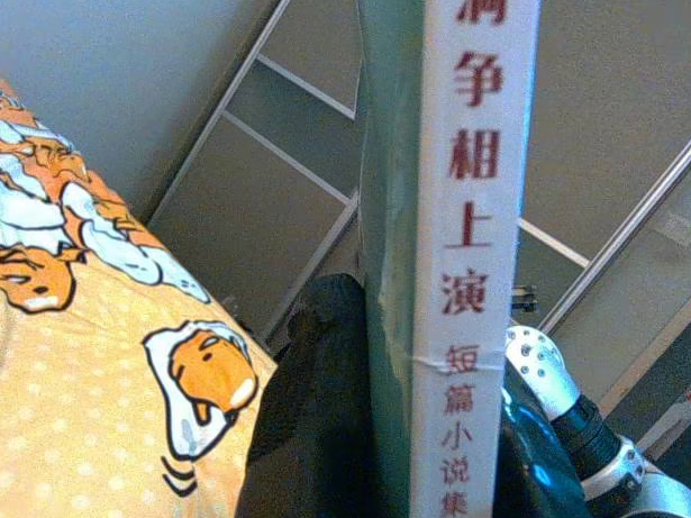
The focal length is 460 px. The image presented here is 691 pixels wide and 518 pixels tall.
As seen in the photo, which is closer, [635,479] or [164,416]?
[635,479]

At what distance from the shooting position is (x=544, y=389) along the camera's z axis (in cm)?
30.0

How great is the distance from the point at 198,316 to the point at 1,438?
0.300 meters

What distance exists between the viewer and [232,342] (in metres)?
0.605

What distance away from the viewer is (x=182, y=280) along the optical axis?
2.269 ft

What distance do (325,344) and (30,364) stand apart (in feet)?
1.346

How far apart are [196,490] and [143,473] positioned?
0.151 ft

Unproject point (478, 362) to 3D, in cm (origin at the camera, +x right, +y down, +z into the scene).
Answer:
(1.5, 1.2, 5.3)

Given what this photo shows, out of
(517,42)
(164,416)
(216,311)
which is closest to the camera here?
(517,42)

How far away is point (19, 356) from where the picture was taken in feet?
1.248

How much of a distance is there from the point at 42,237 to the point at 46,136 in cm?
40.0

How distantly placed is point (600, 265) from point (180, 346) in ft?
3.337

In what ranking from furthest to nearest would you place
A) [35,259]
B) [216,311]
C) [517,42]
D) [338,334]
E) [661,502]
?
[216,311] → [35,259] → [661,502] → [338,334] → [517,42]

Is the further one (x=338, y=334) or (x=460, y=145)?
(x=338, y=334)

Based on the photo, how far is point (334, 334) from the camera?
73mm

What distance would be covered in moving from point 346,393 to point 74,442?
36.9 centimetres

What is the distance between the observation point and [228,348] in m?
0.579

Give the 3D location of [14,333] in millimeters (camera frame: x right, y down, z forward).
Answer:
(-288, 65, 397)

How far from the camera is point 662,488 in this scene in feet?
1.012

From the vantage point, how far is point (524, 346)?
12.26 inches

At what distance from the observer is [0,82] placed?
991 millimetres

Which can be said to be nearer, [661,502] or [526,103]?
[526,103]

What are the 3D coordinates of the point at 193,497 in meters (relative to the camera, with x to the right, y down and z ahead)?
(-0.124, 0.194, 0.373)
